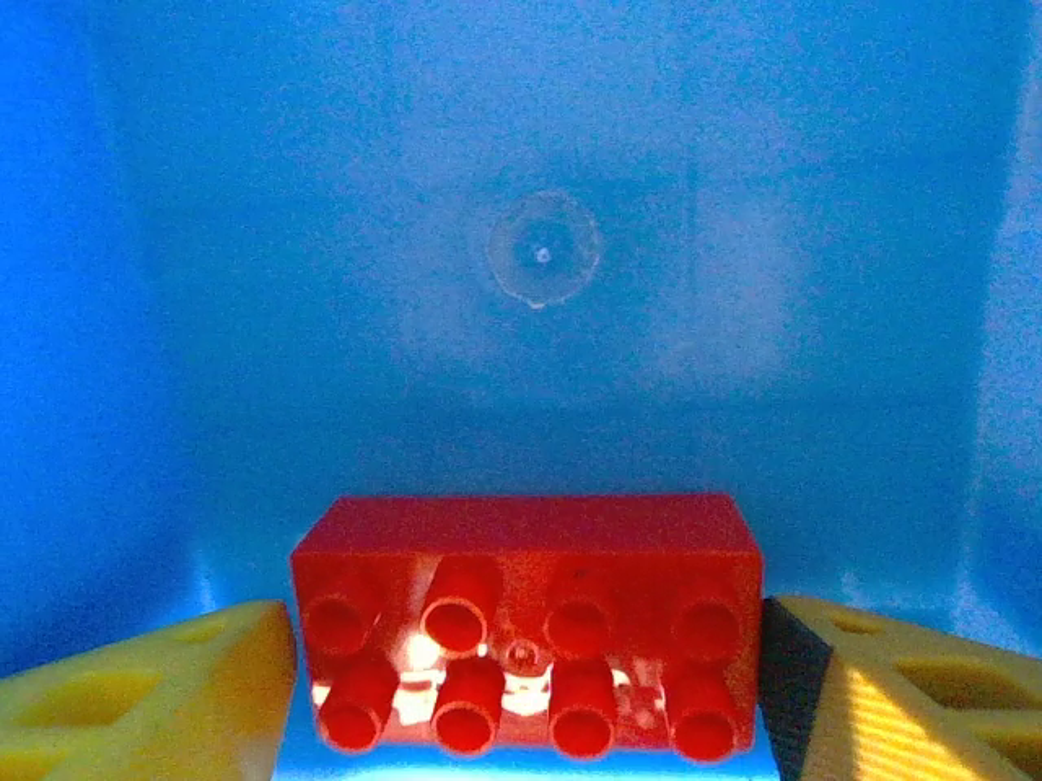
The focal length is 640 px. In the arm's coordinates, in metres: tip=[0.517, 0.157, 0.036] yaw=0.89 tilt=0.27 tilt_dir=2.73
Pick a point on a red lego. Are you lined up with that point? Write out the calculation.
Red lego: at (583, 625)
Where the gripper would land: (523, 633)
Offset right in the picture ~ 0.009 m
Offset up in the picture ~ 0.007 m
Picture right, in the arm's axes = (cos(yaw), sin(yaw)) = (cos(0.89), sin(0.89)) = (0.629, 0.777)
Picture up, in the arm's axes = (-sin(yaw), cos(yaw)) = (-0.777, 0.629)
Move = offset right * picture right + offset up * picture up = 0.009 * (0.629, 0.777) + 0.007 * (-0.777, 0.629) = (0.000, 0.011) m
Target = tip + move = (0.517, 0.157) + (0.000, 0.011) = (0.517, 0.168) m
Length of the move = sqrt(0.000**2 + 0.011**2) = 0.011 m
Lined up (within 0.02 m)? 0.011 < 0.02, so yes
